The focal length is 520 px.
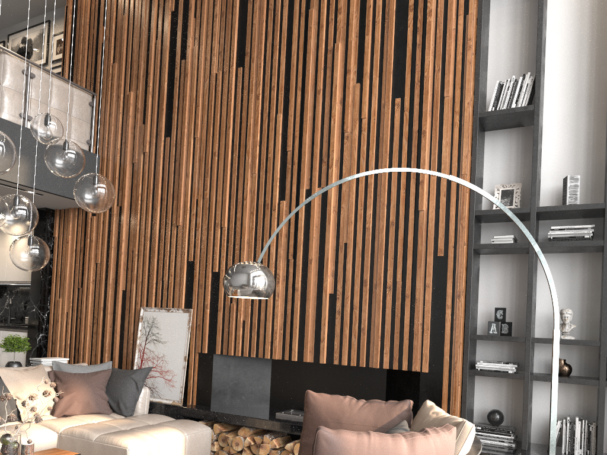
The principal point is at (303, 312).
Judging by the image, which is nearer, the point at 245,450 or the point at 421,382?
the point at 421,382

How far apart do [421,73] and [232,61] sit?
6.65 ft

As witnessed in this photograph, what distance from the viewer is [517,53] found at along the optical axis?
4.50 meters

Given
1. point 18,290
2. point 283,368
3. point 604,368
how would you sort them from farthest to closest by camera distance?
point 18,290 > point 283,368 > point 604,368

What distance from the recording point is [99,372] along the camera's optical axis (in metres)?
5.22

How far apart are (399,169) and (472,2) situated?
2085 millimetres

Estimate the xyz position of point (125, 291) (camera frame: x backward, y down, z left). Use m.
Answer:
(-5.92, -0.24, 2.03)

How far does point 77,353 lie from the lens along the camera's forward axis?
246 inches

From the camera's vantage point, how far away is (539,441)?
14.0 feet

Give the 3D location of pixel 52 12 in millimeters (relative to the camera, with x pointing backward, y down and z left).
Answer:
(-7561, -4371, 3658)

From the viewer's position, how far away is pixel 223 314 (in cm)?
525

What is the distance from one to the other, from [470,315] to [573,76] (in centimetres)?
215

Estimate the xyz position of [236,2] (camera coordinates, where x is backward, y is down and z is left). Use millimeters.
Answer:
(-5318, -3171, 690)

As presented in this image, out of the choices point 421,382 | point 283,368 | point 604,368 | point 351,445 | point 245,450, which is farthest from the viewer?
point 283,368

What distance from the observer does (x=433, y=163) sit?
4.28m

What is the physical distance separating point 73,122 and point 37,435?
365 cm

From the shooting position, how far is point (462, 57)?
4238 millimetres

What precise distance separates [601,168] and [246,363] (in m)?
3.65

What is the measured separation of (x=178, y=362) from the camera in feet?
17.7

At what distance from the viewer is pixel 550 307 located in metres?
4.28

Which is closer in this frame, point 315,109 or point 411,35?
point 411,35

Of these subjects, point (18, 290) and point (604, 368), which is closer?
point (604, 368)

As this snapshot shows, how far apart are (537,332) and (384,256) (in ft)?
4.67
